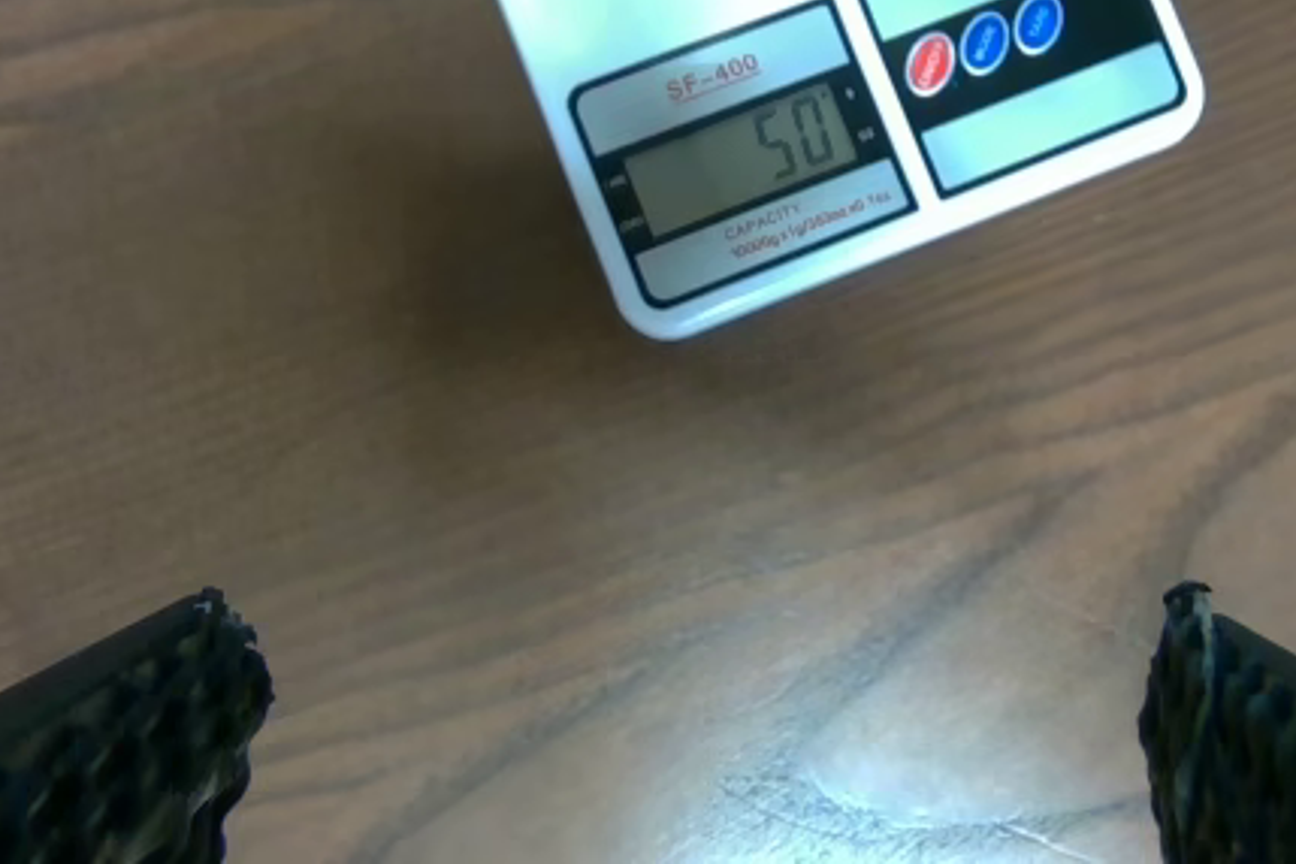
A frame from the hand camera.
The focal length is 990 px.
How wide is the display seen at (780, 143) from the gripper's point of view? 2 cm.
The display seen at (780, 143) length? 5 cm.
